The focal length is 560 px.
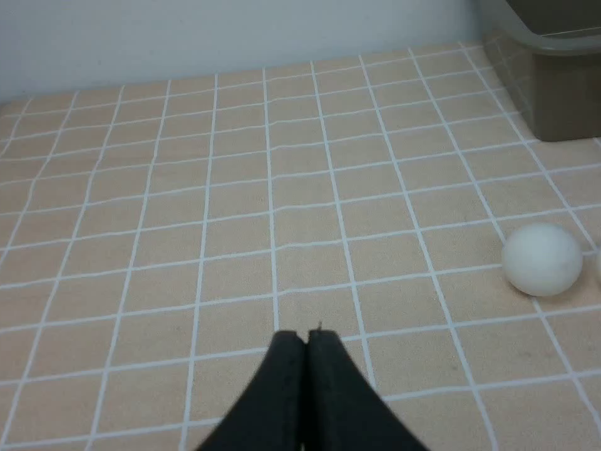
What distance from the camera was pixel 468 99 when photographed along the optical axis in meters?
0.481

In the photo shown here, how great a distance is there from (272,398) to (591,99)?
1.232 feet

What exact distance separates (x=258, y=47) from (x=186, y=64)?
0.074 m

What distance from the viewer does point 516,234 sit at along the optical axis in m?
0.312

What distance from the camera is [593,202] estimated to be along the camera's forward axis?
14.55 inches

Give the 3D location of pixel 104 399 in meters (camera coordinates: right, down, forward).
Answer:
(-0.103, 0.092, 0.298)

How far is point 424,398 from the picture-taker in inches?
10.92

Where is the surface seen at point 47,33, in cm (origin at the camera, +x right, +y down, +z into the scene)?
(-24.1, -18.3, 54.3)

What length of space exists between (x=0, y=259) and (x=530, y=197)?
0.364 metres

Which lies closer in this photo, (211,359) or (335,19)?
(211,359)

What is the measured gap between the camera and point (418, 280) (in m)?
0.336

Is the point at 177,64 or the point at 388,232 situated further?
the point at 177,64

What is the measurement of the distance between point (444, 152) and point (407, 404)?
0.709 ft

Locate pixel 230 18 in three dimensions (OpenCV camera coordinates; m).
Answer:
(-0.067, -0.198, 0.543)

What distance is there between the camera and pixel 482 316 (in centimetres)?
31.1

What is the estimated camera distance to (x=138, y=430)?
28.1 cm

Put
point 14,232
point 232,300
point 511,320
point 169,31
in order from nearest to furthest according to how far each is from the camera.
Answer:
point 511,320, point 232,300, point 14,232, point 169,31

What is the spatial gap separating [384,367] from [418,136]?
0.717 ft

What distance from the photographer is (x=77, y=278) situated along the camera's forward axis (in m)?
0.370

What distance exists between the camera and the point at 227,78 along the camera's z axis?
0.563 meters

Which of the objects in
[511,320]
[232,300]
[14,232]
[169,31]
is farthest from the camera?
[169,31]

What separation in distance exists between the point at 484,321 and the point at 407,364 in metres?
0.051

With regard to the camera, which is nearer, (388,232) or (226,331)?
(226,331)
